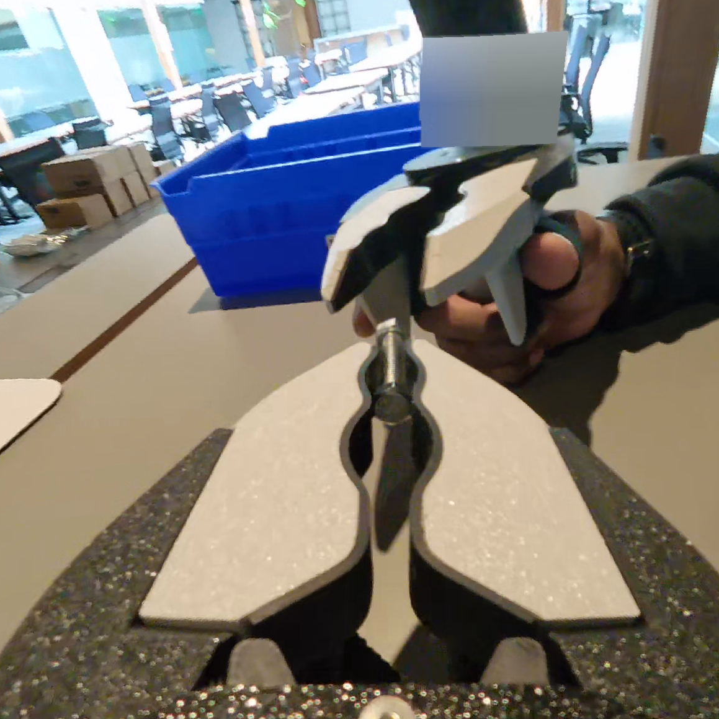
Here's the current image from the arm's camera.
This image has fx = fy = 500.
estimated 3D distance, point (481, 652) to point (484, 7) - 243 mm
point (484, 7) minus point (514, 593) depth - 153 mm
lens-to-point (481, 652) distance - 67 mm
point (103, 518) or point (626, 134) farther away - Point (626, 134)
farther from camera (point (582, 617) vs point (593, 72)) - Point (593, 72)
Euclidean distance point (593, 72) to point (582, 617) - 4419 mm
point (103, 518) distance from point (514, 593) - 246 mm
